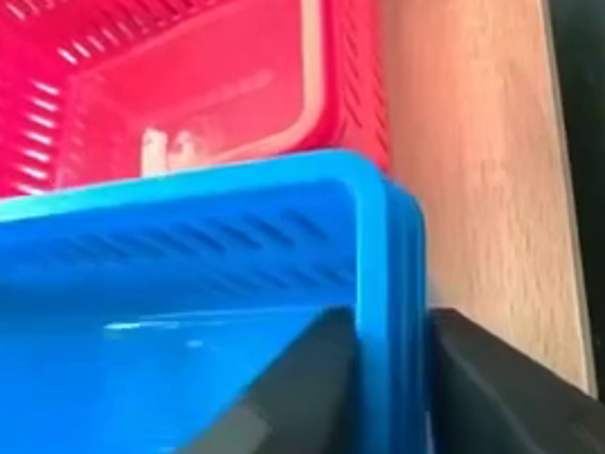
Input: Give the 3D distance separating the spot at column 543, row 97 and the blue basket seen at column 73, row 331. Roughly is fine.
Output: 138 millimetres
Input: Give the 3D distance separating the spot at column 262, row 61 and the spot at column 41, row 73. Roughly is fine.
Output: 92 millimetres
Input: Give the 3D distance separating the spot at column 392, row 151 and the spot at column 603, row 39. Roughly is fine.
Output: 191 millimetres
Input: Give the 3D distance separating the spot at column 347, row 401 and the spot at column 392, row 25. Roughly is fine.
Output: 155 millimetres
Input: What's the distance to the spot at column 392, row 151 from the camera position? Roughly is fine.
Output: 199 millimetres
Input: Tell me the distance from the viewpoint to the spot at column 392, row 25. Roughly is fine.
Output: 214 millimetres
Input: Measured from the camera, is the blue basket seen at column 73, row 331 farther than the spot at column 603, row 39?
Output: nope
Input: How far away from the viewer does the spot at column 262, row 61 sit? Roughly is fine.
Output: 253 millimetres
